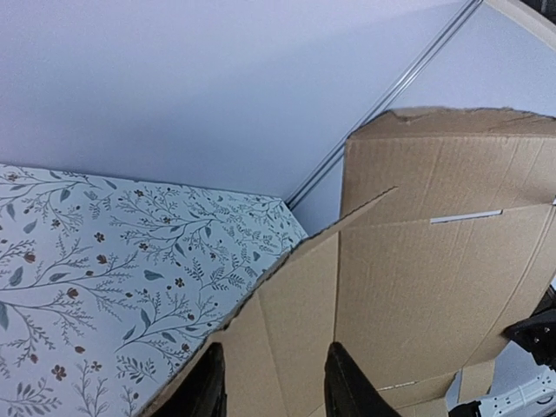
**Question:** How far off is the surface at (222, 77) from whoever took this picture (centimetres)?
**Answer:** Depth: 48.1 centimetres.

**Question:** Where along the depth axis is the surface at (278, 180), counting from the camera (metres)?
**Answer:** Roughly 0.848 metres.

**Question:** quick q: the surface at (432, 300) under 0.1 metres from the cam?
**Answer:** No

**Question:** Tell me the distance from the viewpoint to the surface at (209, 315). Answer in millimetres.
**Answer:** Somewhere near 429 millimetres.

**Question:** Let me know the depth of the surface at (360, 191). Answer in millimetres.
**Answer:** 152 millimetres.

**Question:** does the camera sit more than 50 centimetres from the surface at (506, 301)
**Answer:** No

